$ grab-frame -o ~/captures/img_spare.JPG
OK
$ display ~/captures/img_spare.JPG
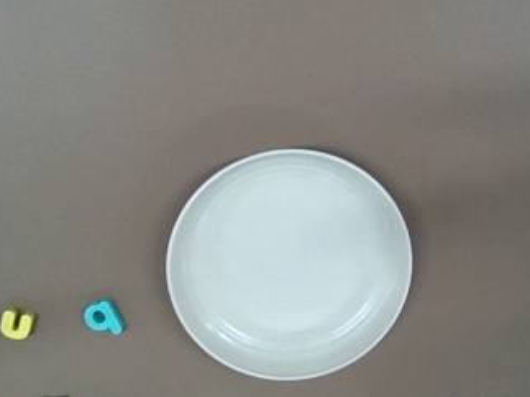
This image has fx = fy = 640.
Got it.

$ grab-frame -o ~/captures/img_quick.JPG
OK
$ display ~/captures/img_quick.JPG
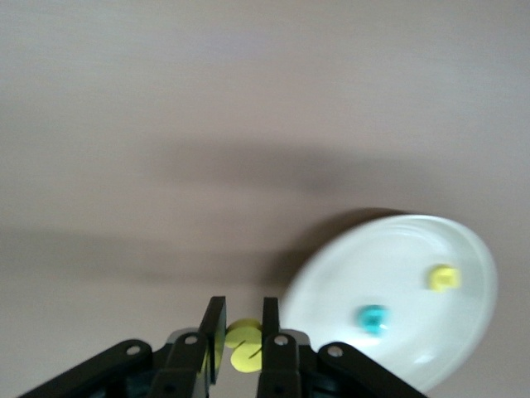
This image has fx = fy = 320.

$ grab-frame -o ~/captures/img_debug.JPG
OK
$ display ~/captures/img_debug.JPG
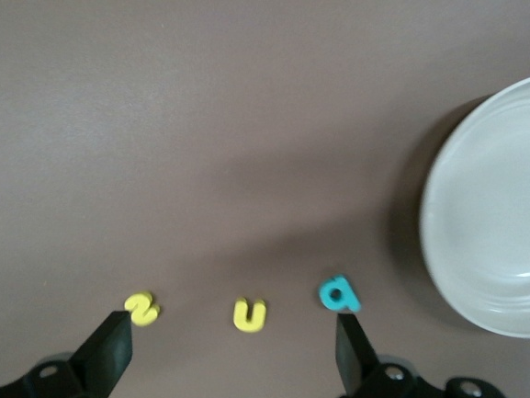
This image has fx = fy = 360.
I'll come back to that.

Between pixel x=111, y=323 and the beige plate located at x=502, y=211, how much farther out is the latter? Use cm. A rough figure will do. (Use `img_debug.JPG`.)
14cm
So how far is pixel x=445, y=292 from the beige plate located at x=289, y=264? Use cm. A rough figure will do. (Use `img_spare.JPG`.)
14cm
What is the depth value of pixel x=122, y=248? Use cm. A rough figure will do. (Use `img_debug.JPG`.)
27cm
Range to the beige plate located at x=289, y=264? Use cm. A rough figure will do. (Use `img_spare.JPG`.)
54cm
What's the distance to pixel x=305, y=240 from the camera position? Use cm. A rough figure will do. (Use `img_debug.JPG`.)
28cm
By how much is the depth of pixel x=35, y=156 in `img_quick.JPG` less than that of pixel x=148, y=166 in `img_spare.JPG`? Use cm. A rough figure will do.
31cm
